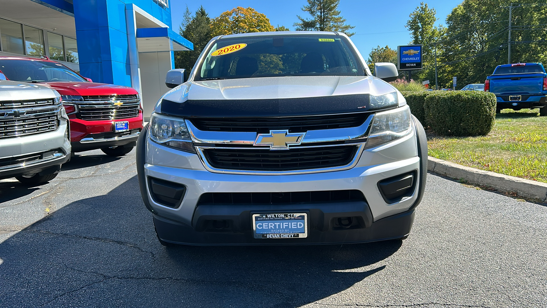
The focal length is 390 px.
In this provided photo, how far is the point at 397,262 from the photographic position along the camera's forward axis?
278 cm

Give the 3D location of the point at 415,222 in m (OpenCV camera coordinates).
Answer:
(1.31, 0.63, 3.61)

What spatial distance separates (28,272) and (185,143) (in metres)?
1.51

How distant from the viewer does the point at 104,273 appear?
2.70 m

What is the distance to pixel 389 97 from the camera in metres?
2.50

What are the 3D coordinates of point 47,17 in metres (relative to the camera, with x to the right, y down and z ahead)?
(-9.71, -5.85, 16.86)

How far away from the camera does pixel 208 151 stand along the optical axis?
2367mm

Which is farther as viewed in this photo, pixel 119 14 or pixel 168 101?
pixel 119 14

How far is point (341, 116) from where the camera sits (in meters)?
2.33

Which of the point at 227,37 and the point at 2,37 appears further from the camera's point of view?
the point at 2,37

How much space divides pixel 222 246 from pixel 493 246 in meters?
2.10

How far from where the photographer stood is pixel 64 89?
21.8 feet

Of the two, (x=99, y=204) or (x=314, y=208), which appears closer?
(x=314, y=208)

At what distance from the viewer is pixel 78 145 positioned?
657cm

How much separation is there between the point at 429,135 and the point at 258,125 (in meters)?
7.71

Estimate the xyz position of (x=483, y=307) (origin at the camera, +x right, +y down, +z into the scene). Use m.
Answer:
(1.17, 0.85, 2.18)

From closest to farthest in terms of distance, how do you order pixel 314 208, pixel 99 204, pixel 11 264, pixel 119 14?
pixel 314 208 < pixel 11 264 < pixel 99 204 < pixel 119 14

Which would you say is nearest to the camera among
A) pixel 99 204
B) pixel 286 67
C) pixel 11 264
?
pixel 11 264

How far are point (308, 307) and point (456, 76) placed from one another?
66.5 meters

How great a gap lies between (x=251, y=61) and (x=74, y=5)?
13067mm

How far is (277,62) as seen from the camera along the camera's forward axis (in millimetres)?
3707

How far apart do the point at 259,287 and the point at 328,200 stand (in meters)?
0.71

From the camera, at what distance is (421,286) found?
244 centimetres
